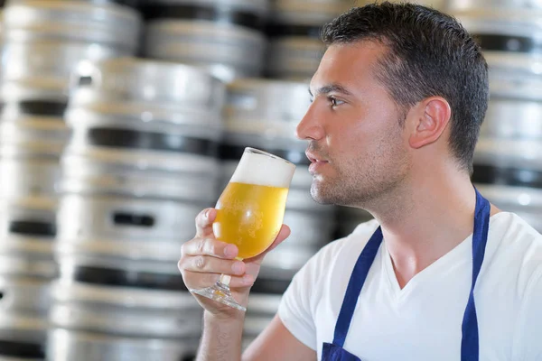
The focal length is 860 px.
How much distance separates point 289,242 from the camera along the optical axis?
236 centimetres

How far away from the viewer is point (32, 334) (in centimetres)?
248

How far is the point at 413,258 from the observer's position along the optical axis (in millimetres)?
1603

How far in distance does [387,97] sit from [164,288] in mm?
969

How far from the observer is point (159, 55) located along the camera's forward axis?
8.32 feet

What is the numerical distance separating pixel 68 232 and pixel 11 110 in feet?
1.49

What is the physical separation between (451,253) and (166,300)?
98 centimetres

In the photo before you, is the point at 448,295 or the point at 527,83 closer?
the point at 448,295

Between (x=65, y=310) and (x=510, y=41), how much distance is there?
4.50 feet

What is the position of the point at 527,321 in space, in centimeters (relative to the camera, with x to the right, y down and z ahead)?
(42, 23, 140)

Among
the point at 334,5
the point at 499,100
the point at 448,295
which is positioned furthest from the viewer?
the point at 334,5

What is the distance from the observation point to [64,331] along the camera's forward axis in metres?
2.30

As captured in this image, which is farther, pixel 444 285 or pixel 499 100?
pixel 499 100

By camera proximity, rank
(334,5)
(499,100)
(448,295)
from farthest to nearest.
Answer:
(334,5) > (499,100) > (448,295)

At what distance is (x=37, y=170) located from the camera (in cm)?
247

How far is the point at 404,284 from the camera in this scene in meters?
1.61

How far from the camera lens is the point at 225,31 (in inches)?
97.8

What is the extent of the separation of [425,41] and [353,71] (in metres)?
0.15

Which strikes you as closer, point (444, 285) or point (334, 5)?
point (444, 285)

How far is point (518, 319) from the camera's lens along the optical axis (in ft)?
4.61

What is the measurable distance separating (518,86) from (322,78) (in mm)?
780

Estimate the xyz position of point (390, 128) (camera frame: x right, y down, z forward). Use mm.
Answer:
(223, -97, 1601)

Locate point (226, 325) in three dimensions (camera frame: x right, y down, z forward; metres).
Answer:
(-0.09, 0.28, 1.65)
